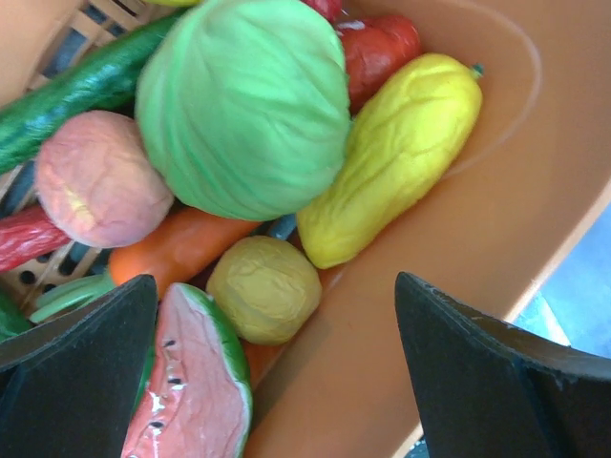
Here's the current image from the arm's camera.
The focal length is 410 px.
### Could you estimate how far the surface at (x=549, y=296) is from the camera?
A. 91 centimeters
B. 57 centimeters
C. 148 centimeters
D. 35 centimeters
D

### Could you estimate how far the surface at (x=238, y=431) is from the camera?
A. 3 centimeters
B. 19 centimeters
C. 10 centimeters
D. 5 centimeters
B

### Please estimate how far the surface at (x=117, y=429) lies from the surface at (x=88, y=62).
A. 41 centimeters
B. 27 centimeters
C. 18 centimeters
C

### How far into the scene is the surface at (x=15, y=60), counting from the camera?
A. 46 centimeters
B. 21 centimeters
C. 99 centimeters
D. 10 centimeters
B

